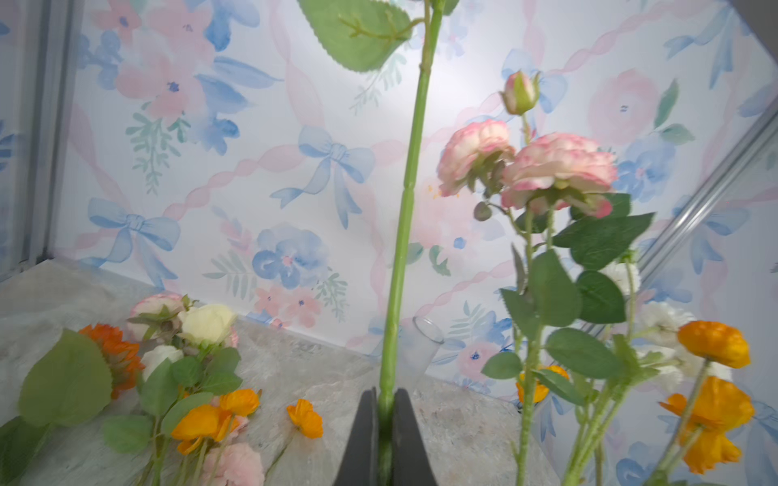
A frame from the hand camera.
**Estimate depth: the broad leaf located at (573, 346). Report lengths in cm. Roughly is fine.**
17

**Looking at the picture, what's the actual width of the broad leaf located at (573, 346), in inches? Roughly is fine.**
1

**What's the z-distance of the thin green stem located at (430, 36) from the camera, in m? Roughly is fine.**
0.10

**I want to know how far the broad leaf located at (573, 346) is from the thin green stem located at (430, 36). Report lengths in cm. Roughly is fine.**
18

